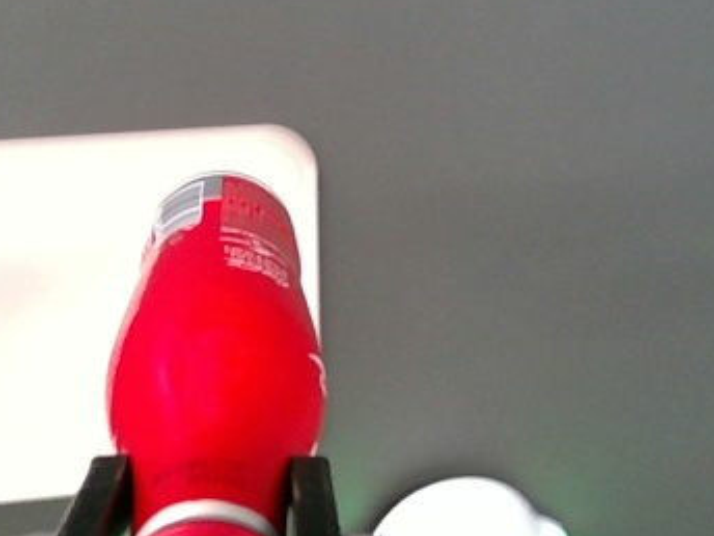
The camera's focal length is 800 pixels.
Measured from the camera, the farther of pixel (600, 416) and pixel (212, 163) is pixel (600, 416).
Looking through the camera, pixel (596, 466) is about 27.5 inches away.
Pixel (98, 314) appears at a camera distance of 21.8 inches.
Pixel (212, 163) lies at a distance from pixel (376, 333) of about 7.1 inches.
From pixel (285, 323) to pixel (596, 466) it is 23.0 inches.
